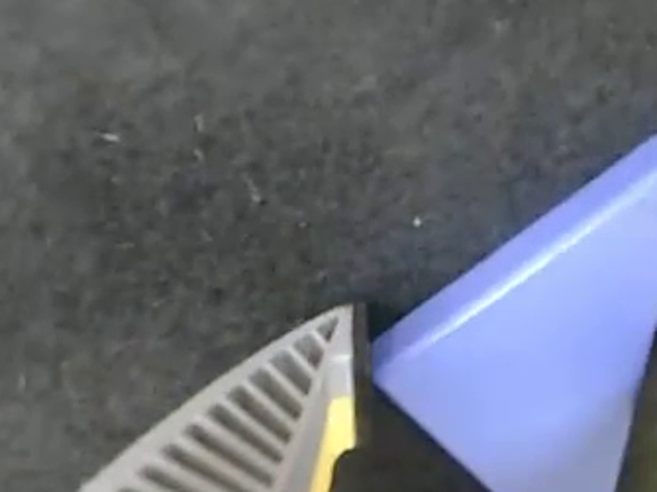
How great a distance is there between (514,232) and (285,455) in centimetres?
3.8

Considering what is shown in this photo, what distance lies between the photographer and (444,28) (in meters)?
0.098

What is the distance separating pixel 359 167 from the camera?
0.346ft

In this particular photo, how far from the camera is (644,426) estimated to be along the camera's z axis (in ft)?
0.386

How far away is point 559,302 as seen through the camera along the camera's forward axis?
10.8 centimetres

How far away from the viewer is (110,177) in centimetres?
10.6

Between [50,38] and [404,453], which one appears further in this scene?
[404,453]

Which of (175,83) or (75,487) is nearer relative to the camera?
(175,83)

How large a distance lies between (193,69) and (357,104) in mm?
19

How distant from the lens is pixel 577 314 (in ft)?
0.356

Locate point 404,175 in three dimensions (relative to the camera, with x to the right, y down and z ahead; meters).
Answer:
(0.009, -0.008, 0.106)

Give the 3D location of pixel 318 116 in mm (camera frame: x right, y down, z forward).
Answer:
(-1, -15, 103)

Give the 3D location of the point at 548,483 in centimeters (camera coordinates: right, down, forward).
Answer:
(2.9, 3.1, 11.8)

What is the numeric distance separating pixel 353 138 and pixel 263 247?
18 mm

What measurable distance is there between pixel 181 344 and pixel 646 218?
0.060m

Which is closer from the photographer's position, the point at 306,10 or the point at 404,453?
the point at 306,10

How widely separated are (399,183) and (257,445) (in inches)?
1.33

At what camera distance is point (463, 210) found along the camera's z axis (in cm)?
10.7

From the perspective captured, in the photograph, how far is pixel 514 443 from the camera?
11.5cm

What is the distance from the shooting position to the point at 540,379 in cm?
11.1

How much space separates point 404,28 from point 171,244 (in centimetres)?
3.8
